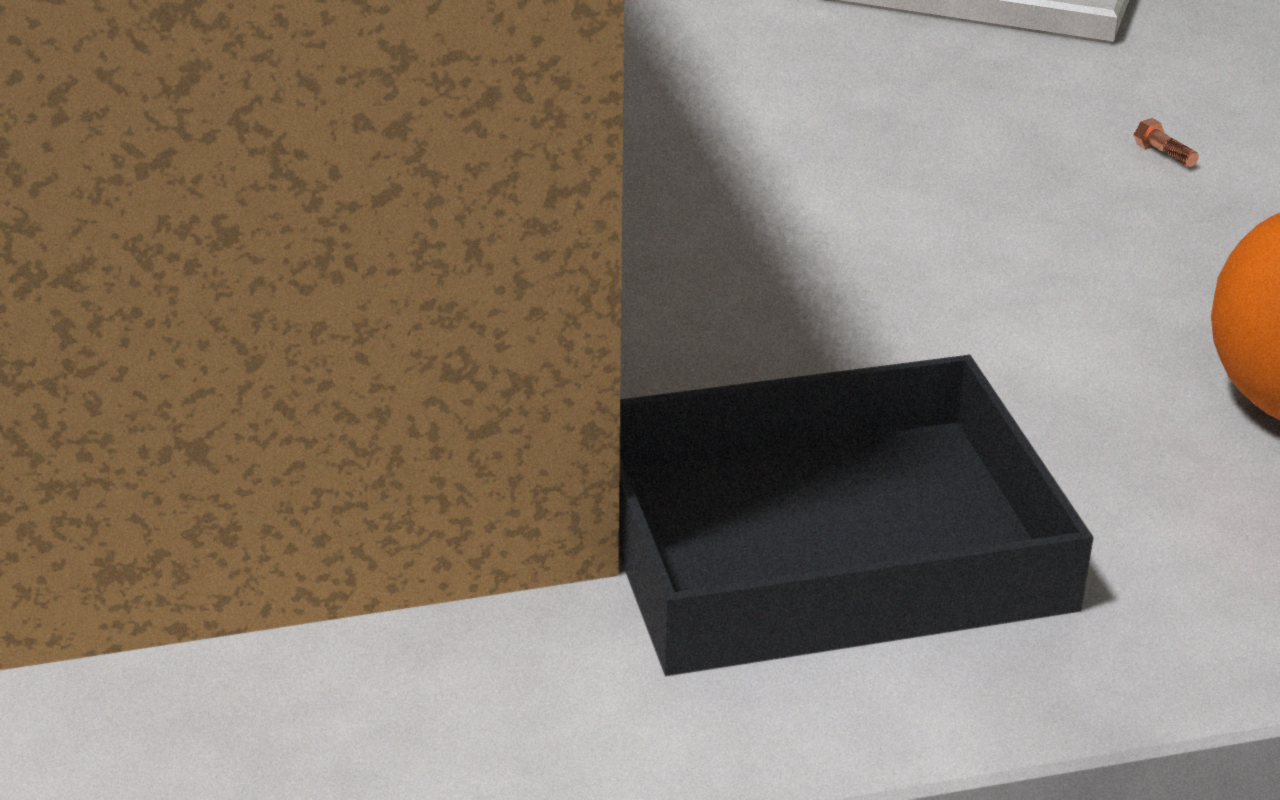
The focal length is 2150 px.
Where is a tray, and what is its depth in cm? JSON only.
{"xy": [838, 507], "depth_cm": 58.4}
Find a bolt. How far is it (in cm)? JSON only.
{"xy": [1163, 142], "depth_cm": 75.5}
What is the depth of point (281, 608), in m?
0.541
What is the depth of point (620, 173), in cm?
49.5
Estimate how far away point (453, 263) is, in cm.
49.8
